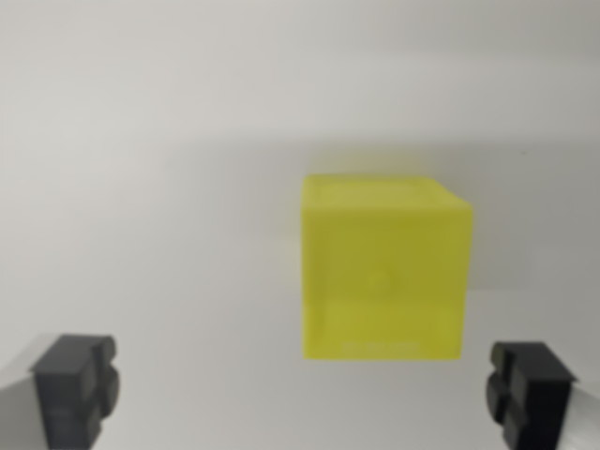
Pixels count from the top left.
- From this vantage point, how far off is pixel (302,407)?
- ~23 cm
- From this vantage point, how far off is pixel (179,337)?
- ~22 cm
- Tell me the distance from the camera to pixel (355,20).
- ~18 cm
- Determine whether pixel (306,134) is positioned farther from the camera than pixel (348,229). Answer yes or no.
- yes
- Kindly provide the distance between pixel (217,127) and pixel (348,229).
- ~8 cm
- Distance of pixel (97,297) from the lens?
- ~21 cm
- Pixel (217,127) is less than 9 cm from camera, true? Answer yes or no.
- no
